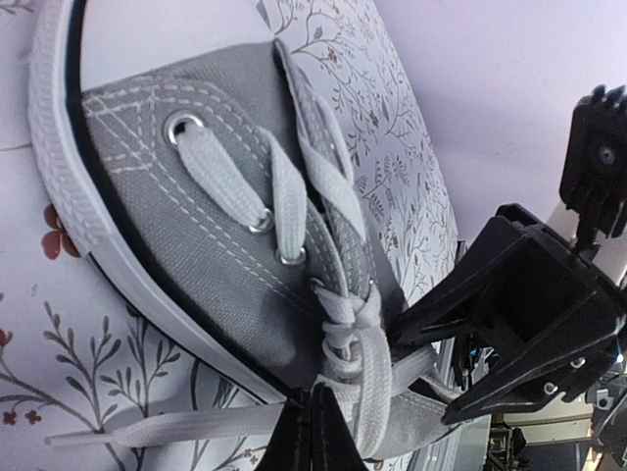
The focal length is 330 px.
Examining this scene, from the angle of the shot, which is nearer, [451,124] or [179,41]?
[179,41]

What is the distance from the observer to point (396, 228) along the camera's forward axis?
0.287 m

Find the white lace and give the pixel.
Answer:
(364, 368)

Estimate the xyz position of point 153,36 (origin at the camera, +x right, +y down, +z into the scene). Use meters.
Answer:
(-0.038, -0.046, 0.065)

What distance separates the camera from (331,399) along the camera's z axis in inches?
3.24

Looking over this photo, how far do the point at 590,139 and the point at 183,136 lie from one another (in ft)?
0.443

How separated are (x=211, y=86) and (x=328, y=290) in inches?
2.56

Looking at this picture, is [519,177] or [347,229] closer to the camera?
[347,229]

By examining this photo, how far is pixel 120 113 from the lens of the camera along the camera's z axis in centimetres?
6.3

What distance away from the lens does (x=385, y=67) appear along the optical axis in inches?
15.37

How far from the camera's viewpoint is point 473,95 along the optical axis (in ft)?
1.618

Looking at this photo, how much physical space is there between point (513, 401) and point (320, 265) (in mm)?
110

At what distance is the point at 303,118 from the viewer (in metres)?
0.092

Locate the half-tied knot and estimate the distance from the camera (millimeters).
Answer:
(348, 319), 95 millimeters

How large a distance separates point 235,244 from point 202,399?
59 millimetres

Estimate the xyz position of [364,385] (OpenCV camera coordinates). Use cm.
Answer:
(1.5, 4.2, 8.4)

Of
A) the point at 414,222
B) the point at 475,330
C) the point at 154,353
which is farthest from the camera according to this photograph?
the point at 414,222

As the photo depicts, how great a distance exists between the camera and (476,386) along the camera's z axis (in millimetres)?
97

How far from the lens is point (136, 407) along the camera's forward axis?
3.19 inches
